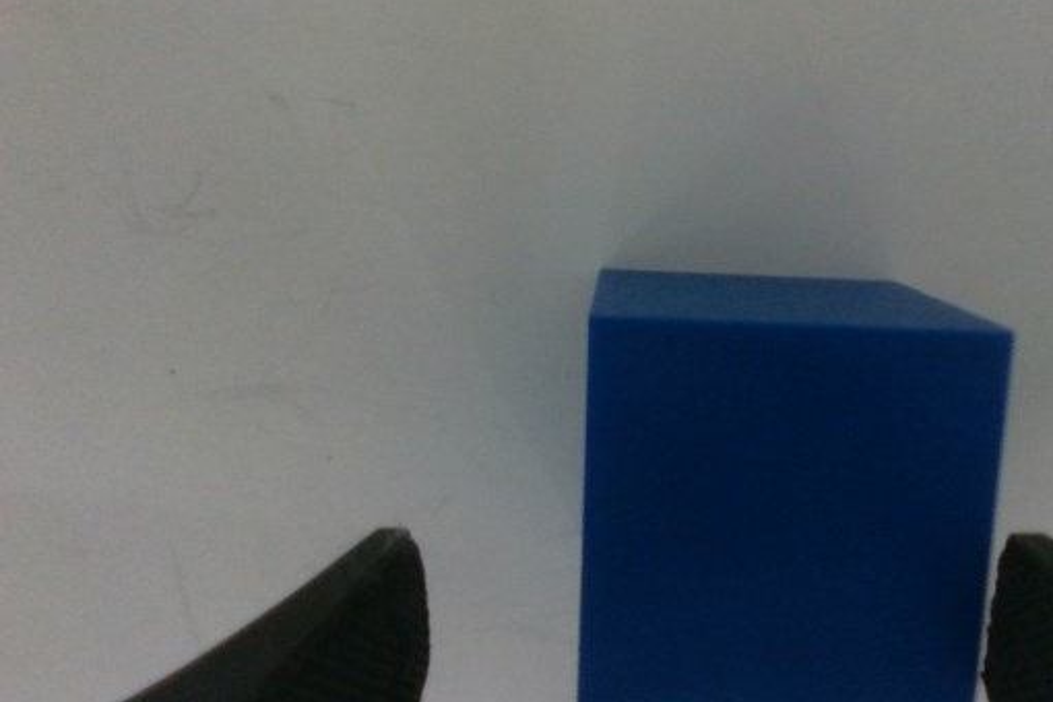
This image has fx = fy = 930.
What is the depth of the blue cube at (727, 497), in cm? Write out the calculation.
Real size: about 5.2 cm
Endpoints: (583, 494), (996, 505)
Size in the image = sqrt((996 - 583)^2 + (505 - 494)^2) = 413 px
Distance from the camera = focal length * real size / size in the image = 930 * 5.2 / 413 = 11.7 cm
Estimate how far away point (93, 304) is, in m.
0.16
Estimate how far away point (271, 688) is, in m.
0.08
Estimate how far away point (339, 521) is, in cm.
16.6
